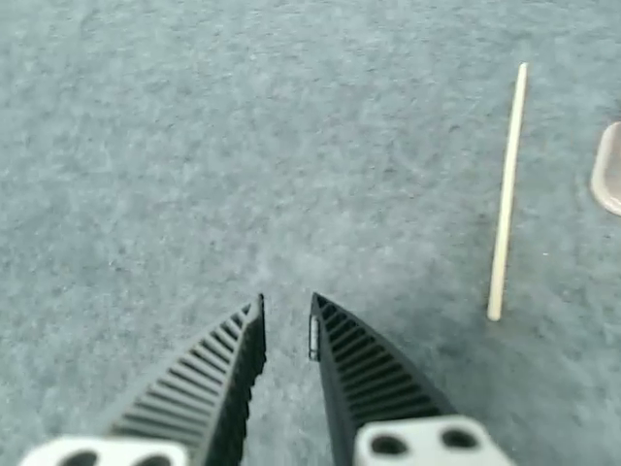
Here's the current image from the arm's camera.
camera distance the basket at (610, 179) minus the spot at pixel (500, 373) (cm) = 4.2
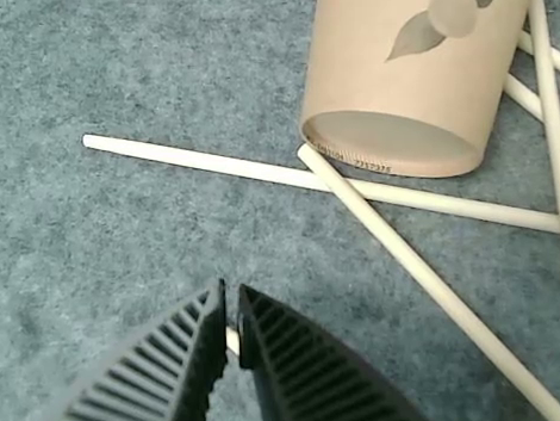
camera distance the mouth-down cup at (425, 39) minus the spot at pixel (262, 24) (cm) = -7.2
